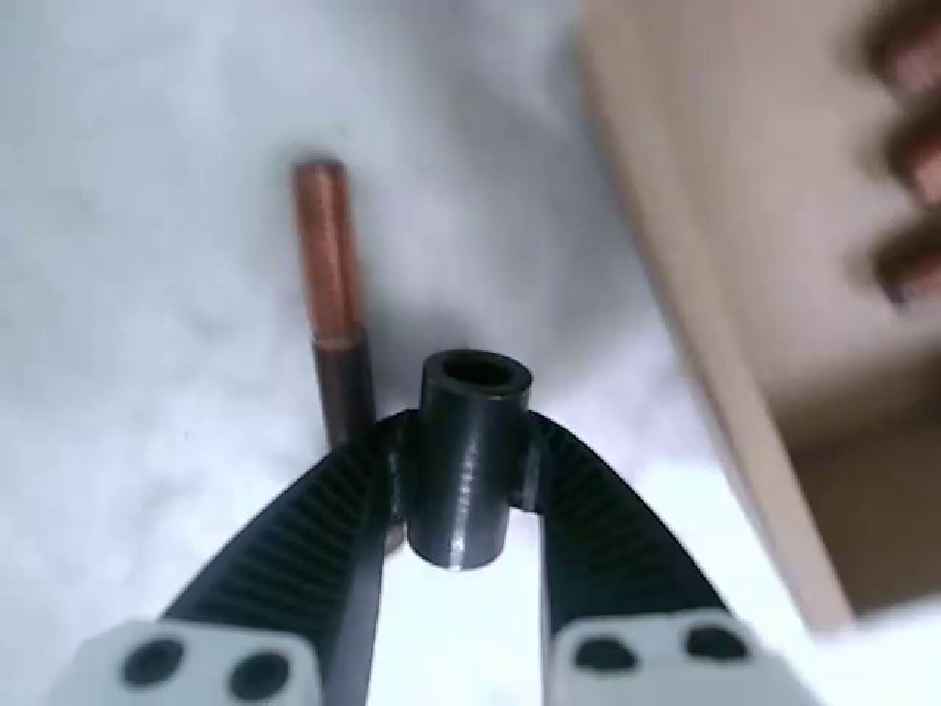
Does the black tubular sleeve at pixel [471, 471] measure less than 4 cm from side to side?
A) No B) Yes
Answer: B
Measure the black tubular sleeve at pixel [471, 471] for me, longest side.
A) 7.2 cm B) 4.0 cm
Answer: B
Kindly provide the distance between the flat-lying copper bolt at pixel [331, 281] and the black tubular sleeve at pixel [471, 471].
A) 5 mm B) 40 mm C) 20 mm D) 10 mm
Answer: B
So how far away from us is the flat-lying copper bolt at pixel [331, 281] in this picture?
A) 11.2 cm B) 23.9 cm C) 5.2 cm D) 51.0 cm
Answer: A
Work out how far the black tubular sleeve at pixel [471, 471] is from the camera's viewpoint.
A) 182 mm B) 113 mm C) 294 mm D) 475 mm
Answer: B
